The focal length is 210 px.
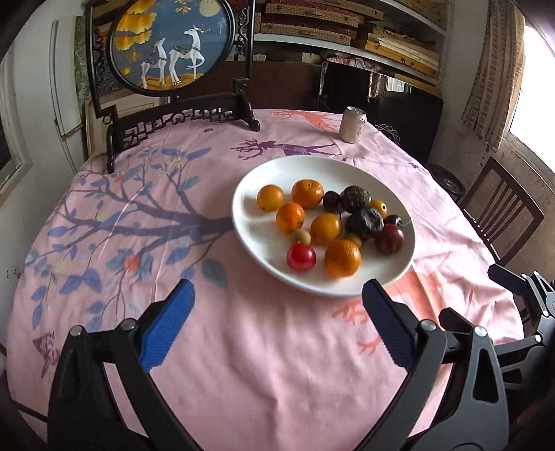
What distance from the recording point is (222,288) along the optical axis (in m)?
0.215

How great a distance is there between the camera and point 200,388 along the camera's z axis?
0.138 m

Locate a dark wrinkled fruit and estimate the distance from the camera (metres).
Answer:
(364, 222), 0.240 metres

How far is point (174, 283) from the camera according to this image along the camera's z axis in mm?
209

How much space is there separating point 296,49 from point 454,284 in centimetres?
136.3

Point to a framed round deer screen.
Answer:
(170, 42)

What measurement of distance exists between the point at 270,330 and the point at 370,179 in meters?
0.286

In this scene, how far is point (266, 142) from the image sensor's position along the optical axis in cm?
45.8

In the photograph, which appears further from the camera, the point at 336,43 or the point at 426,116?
the point at 426,116

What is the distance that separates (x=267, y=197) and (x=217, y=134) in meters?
0.302

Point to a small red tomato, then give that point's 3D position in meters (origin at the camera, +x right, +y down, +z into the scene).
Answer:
(300,257), at (0.024, 0.038, 0.217)

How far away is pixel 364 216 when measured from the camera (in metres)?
0.242

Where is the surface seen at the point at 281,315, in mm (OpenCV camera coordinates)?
(4, 96, 201)

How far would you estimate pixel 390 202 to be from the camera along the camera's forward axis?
0.308 m

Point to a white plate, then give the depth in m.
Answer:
(256, 239), 0.249 m

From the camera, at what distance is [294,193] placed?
0.966ft

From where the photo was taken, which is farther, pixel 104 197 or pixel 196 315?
pixel 104 197

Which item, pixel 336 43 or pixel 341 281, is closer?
pixel 341 281

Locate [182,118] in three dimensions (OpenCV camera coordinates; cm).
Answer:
(-24.1, -25.7, 46.0)

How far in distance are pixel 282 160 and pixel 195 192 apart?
0.492 feet

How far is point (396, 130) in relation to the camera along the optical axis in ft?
3.833
